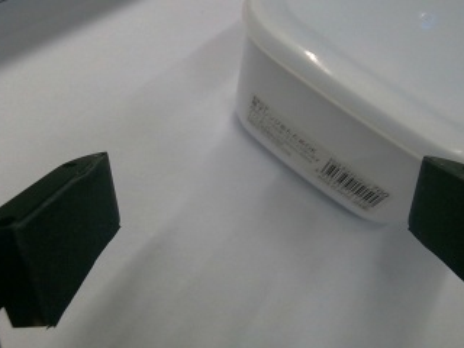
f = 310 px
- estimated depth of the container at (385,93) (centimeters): 9.7
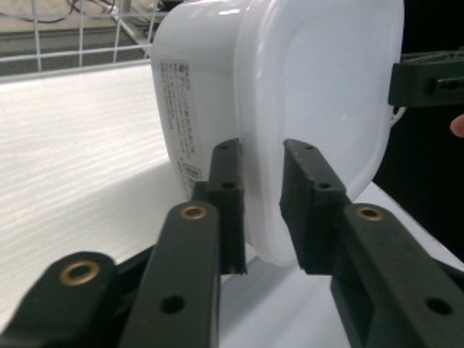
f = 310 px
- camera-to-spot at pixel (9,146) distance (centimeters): 37.8
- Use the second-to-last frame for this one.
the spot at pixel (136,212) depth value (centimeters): 13.1
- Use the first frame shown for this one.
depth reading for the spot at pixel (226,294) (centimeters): 11.9
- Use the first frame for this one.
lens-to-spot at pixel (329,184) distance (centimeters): 13.9
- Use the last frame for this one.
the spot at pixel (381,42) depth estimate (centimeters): 16.6
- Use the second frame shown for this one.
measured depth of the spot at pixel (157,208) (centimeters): 38.9
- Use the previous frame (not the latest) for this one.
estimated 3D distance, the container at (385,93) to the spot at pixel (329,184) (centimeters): 5.2
